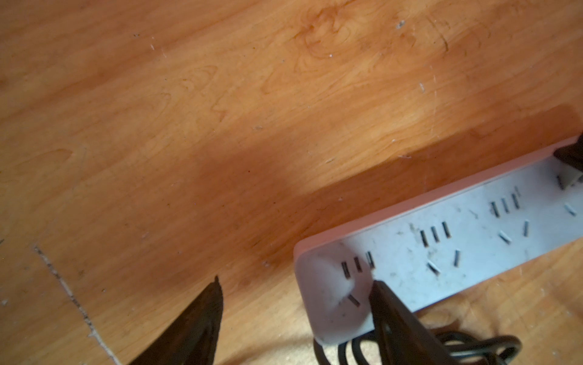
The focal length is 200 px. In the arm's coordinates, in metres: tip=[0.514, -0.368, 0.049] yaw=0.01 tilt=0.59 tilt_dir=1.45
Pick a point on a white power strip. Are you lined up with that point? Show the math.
White power strip: at (436, 244)
Where the gripper would land: (295, 292)
Offset right in the image: about 0.068 m
Offset up in the image: about 0.020 m
Image right, in the arm's axes = (cos(yaw), sin(yaw)) = (cos(0.01), sin(0.01)) = (1.000, 0.010)
Image up, in the arm's axes = (-sin(yaw), cos(yaw)) = (-0.010, 1.000)
Move = offset right * image right + offset up * image up = 0.068 * (1.000, 0.010) + 0.020 * (-0.010, 1.000) = (0.068, 0.021) m
Goal = tip + move = (0.514, -0.368) + (0.068, 0.021) = (0.582, -0.347) m
Length of the move = sqrt(0.068^2 + 0.021^2) = 0.071 m
Lined up (within 0.02 m)? 0.071 >= 0.02, so no
